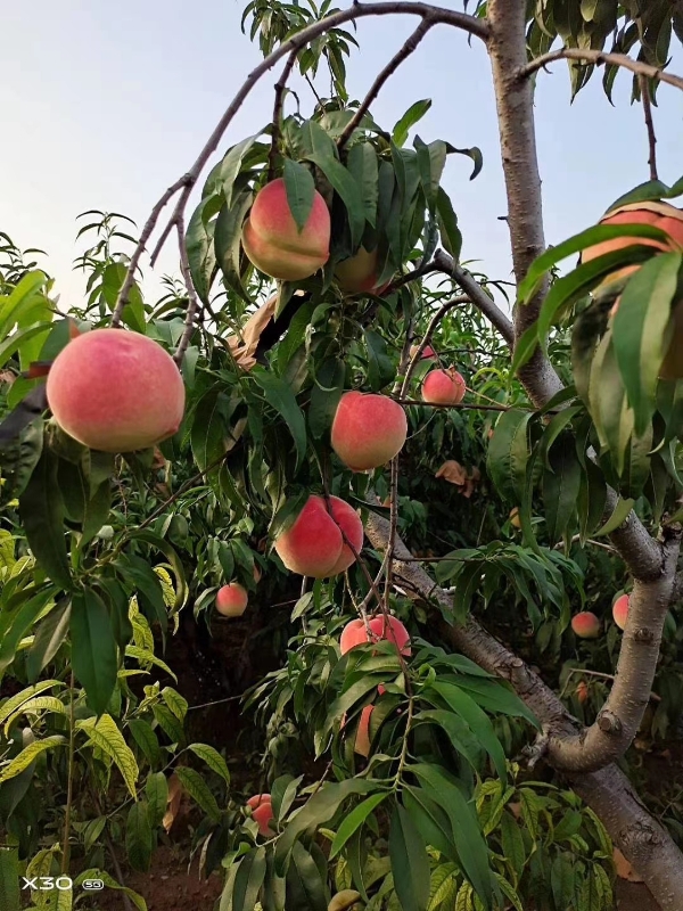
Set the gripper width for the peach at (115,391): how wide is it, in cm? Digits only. 9.0
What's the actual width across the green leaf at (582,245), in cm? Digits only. 2.5
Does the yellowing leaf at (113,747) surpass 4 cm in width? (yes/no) no
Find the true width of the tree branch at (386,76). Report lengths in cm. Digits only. 0.8
